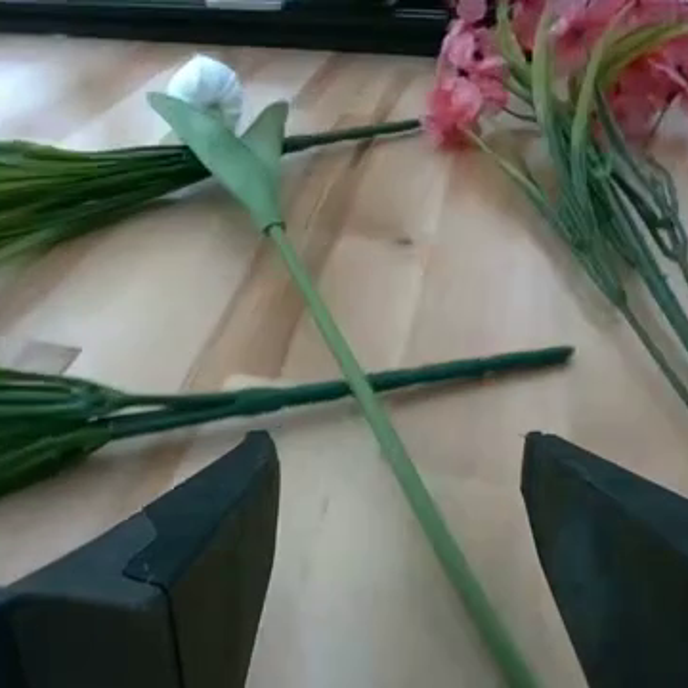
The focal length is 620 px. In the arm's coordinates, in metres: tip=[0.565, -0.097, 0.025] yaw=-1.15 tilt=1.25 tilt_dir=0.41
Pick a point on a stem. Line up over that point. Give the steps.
Stem: at (480, 612)
Spot straight below the gripper: (395, 540)
Gap right in the image ≈ 0.015 m
Gap up in the image ≈ -0.016 m
Image right, in the arm's axes = (cos(yaw), sin(yaw)) = (cos(-1.15), sin(-1.15)) = (0.408, -0.913)
Image up, in the arm's axes = (-sin(yaw), cos(yaw)) = (0.913, 0.408)
Move = gap right · image right + gap up · image up = 0.015 · (0.408, -0.913) + (-0.016) · (0.913, 0.408) = (-0.008, -0.020) m
Target = tip + move = (0.565, -0.097) + (-0.008, -0.020) = (0.557, -0.117) m
Length of the move = √((-0.008)² + (-0.020)²) = 0.022 m
Lined up to begin with (within 0.02 m)? 0.022 ≥ 0.02, so no
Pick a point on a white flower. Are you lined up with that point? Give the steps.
White flower: at (203, 83)
Spot straight below the gripper: (395, 540)
Gap right in the image ≈ -0.070 m
Gap up in the image ≈ 0.192 m
Image right, in the arm's axes = (cos(yaw), sin(yaw)) = (cos(-1.15), sin(-1.15)) = (0.408, -0.913)
Image up, in the arm's axes = (-sin(yaw), cos(yaw)) = (0.913, 0.408)
Move = gap right · image right + gap up · image up = -0.070 · (0.408, -0.913) + 0.192 · (0.913, 0.408) = (0.147, 0.142) m
Target = tip + move = (0.565, -0.097) + (0.147, 0.142) = (0.712, 0.045) m
Length of the move = √(0.147² + 0.142²) = 0.204 m
Lined up (within 0.02 m)? 0.204 ≥ 0.02, so no
